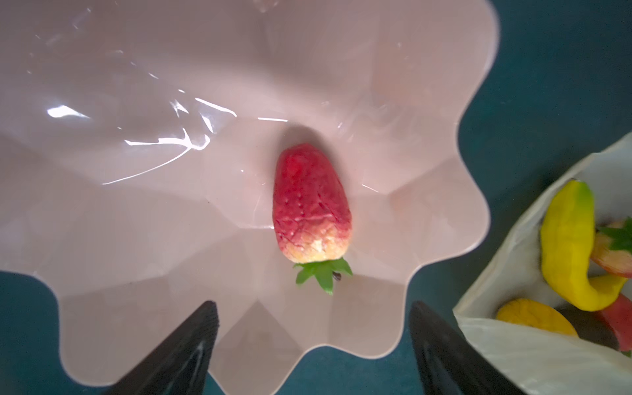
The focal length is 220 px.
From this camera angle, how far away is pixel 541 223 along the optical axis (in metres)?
0.22

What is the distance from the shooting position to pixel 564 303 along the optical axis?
269 mm

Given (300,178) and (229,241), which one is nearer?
(300,178)

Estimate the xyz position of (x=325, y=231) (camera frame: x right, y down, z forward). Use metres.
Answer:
(0.007, 0.021, 0.131)

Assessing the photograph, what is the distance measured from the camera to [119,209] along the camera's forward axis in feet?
0.43

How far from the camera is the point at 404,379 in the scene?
28.7 centimetres

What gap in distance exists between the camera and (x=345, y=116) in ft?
0.47

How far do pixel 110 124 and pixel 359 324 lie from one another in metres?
0.19

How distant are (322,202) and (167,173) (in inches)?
3.99

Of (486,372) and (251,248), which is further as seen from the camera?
(251,248)

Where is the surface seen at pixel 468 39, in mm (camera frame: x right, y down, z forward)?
(65, -60, 92)

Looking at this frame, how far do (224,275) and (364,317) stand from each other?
0.11 m

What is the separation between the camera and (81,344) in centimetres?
12.2

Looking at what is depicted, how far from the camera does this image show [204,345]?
3.40 inches

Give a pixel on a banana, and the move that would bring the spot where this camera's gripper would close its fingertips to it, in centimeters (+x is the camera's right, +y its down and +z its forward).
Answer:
(568,246), offset (23.7, -0.5, 11.0)

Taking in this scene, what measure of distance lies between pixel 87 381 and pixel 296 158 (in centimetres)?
16.5

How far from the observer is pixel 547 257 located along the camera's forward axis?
22.5cm

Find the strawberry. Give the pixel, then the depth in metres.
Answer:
(311, 205), 0.131 metres

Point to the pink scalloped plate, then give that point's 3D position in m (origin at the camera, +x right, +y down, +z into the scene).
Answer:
(137, 222), at (-0.111, 0.017, 0.138)

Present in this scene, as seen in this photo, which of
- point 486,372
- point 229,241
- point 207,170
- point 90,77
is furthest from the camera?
point 229,241
